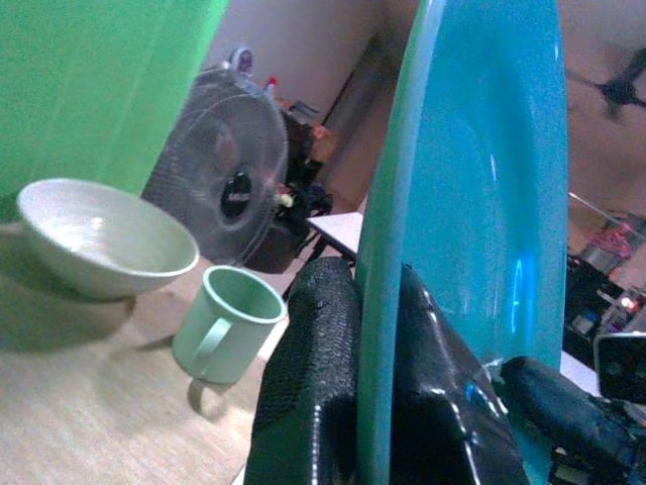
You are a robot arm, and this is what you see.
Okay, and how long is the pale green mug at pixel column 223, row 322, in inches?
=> around 4.4 in
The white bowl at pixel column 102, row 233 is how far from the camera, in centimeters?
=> It's about 43.2 cm away.
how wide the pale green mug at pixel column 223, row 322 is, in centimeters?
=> Somewhere near 7.4 cm.
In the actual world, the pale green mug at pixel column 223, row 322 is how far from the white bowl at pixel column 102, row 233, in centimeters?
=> About 19.0 cm.
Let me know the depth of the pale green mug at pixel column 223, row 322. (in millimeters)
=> I'd estimate 345 mm.
